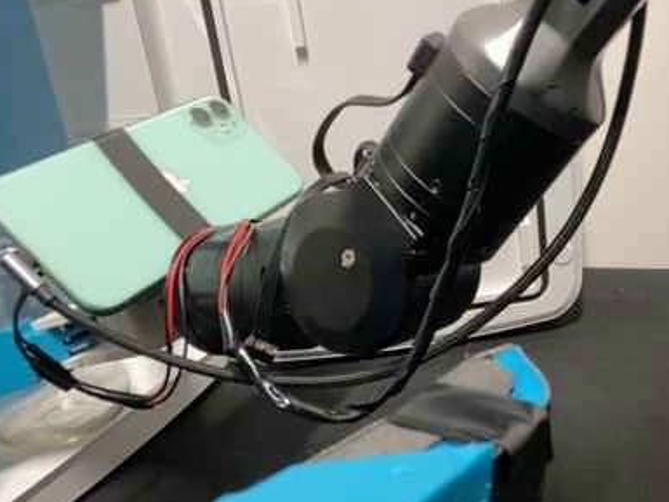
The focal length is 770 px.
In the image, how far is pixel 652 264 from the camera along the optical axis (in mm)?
659

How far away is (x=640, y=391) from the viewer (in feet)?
1.53

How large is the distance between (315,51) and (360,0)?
43mm

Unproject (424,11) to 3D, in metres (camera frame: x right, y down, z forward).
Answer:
(0.059, -0.155, 0.511)

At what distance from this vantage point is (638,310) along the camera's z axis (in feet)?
1.92

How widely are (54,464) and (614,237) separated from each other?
47.3cm

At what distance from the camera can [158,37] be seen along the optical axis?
0.52 m

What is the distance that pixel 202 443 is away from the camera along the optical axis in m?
0.50

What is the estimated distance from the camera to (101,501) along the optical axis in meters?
0.46

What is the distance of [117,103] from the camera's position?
1.758 ft

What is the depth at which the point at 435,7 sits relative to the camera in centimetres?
51.1

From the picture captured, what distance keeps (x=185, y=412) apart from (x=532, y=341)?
255mm

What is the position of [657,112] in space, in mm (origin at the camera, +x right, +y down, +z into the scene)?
(264, -113, 626)

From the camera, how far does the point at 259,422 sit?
513 mm

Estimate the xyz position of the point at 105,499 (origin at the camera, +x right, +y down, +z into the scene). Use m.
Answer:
(-0.131, 0.143, 0.456)
